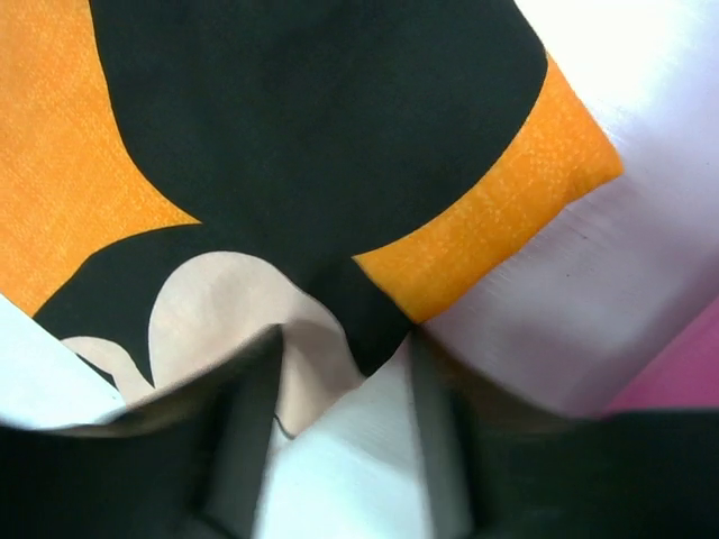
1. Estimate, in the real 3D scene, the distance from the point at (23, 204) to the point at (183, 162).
8.2 cm
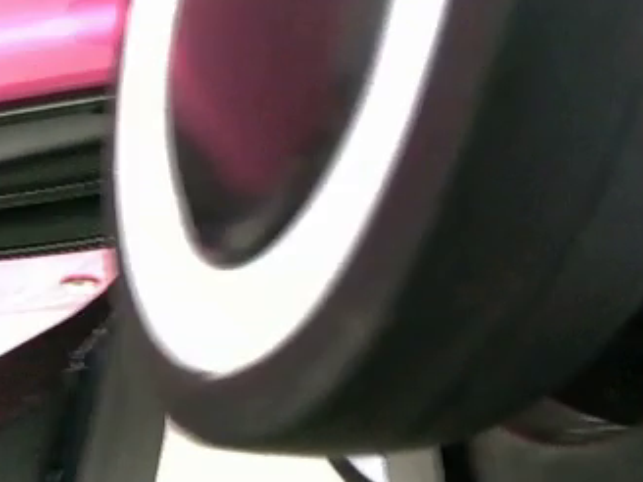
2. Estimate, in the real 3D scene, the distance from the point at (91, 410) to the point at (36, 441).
1.2 cm
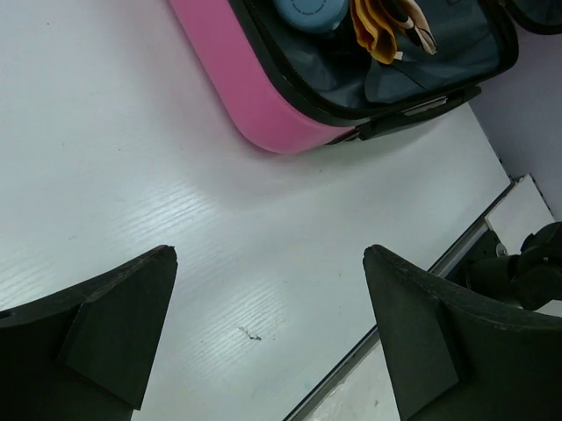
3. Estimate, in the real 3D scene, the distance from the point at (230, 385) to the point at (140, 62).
29.1 cm
